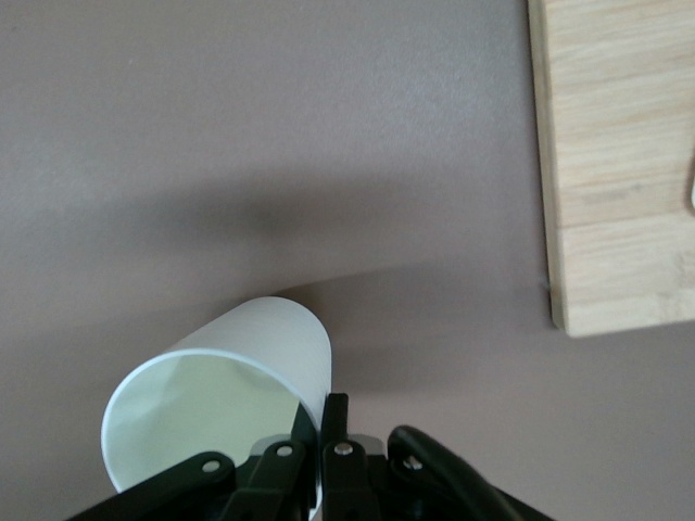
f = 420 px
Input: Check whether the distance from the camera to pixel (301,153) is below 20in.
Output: yes
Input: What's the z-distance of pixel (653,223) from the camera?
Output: 7.3in
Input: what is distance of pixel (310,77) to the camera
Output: 7.4in
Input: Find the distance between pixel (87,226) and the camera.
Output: 8.1in
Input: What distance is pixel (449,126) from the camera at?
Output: 7.6in
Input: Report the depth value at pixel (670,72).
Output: 6.7in
